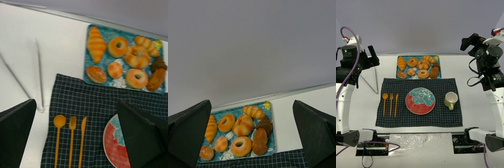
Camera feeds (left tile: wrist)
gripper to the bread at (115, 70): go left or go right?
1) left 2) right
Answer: 2
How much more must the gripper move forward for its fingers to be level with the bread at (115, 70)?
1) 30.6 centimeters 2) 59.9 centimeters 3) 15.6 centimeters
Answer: 1
